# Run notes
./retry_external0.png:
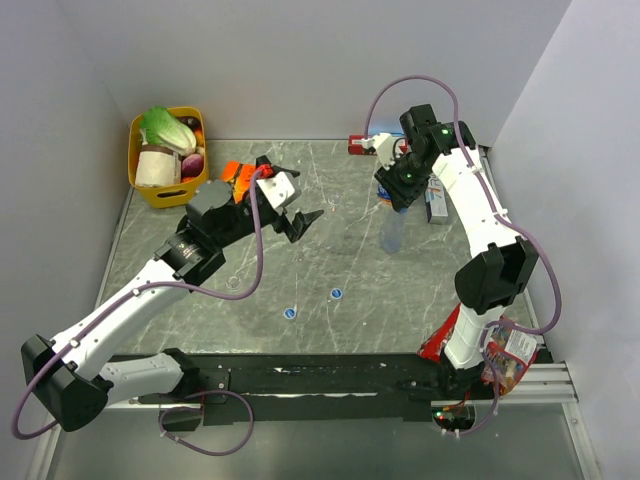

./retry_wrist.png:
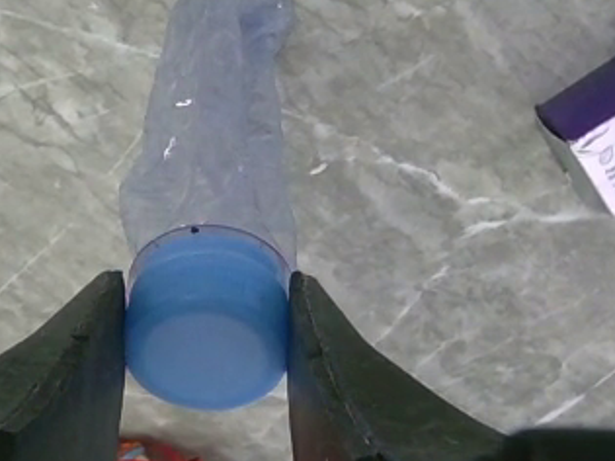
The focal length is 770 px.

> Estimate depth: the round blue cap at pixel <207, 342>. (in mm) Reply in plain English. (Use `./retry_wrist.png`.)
The picture puts the round blue cap at pixel <207, 342> at a depth of 137 mm.
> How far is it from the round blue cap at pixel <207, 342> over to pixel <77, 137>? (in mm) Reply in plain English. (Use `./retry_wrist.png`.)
In the real scene, the round blue cap at pixel <207, 342> and pixel <77, 137> are separated by 239 mm, point to point.
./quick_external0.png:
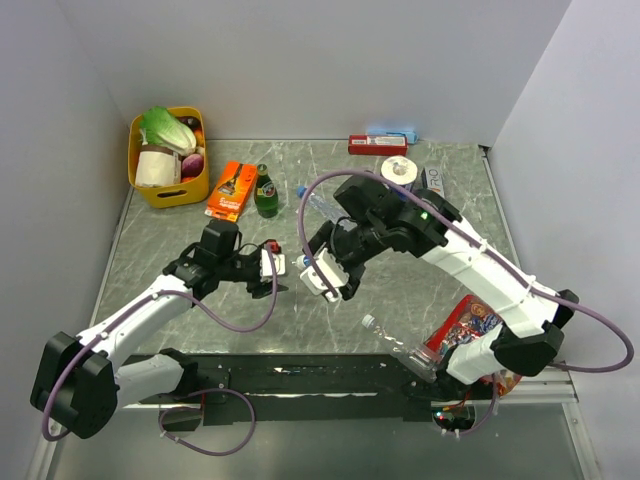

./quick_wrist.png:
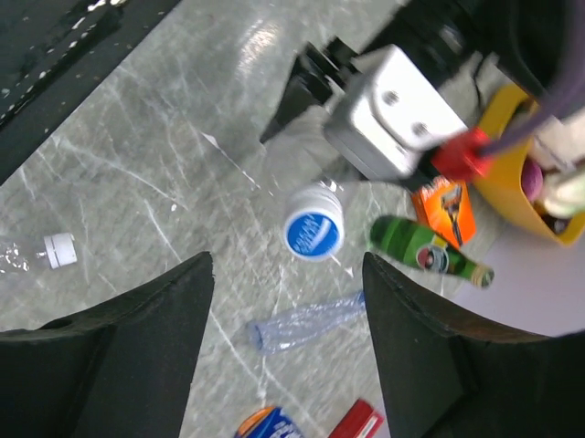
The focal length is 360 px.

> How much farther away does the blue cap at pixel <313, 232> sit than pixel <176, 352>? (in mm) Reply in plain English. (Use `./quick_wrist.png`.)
Behind pixel <176, 352>, at a greater camera distance, sits the blue cap at pixel <313, 232>, by 64 mm.
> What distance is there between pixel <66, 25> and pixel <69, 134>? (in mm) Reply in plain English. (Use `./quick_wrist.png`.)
Between pixel <66, 25> and pixel <69, 134>, the distance is 96 mm.
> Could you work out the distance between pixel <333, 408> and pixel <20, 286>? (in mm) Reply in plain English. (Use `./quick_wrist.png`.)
Measured in 3D, the distance from pixel <333, 408> to pixel <20, 286> is 531 mm.
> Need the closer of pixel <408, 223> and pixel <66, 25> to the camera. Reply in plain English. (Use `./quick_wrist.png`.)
Measured from the camera, the closer of pixel <408, 223> and pixel <66, 25> is pixel <66, 25>.
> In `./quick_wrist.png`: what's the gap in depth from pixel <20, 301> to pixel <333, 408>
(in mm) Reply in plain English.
Relative to pixel <20, 301>, pixel <333, 408> is further back by 294 mm.
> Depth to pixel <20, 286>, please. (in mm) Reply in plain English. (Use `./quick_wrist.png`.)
Along the camera's viewing axis, pixel <20, 286> is 353 mm out.
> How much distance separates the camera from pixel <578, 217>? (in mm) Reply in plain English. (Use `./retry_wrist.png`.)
The camera is separated from pixel <578, 217> by 406 mm.
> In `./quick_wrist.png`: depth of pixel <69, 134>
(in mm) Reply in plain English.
The camera is separated from pixel <69, 134> by 340 mm.
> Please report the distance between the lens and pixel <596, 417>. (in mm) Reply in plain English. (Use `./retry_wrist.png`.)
The camera sees pixel <596, 417> at a depth of 480 mm.
